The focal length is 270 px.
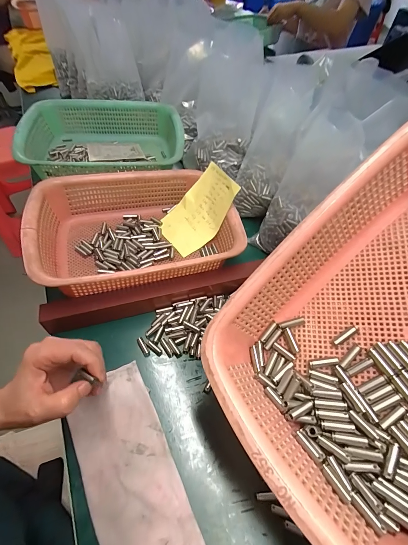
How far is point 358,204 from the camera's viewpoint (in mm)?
238

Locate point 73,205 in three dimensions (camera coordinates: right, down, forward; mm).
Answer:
(-217, -111, 451)

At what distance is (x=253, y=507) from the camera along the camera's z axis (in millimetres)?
266

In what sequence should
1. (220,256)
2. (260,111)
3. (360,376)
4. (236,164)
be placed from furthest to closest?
(236,164) > (260,111) > (220,256) > (360,376)

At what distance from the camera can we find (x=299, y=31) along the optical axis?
45.87 inches

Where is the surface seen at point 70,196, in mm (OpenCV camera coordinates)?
(-217, -123, 439)

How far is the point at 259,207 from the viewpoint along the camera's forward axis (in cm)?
50.2

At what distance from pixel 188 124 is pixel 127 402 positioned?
0.55 meters

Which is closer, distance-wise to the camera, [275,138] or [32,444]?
[32,444]

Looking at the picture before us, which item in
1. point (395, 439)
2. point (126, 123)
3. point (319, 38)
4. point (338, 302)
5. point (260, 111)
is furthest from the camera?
point (319, 38)

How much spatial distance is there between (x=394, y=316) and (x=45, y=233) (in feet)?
1.41

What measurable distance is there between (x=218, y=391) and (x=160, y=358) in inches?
5.97

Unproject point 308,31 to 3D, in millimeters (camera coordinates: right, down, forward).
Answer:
(450, -1038, 1166)

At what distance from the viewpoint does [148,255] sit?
0.44m

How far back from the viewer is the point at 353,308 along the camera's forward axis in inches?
10.20

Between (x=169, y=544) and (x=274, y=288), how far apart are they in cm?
25.0

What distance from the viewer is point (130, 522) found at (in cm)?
25.0

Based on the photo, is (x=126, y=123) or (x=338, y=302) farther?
(x=126, y=123)

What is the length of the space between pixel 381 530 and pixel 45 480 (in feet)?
1.17

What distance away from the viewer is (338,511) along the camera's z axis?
0.18 metres

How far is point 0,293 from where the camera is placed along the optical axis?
1.26 m

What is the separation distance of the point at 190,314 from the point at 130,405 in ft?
0.43

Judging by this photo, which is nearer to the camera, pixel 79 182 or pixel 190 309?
pixel 190 309
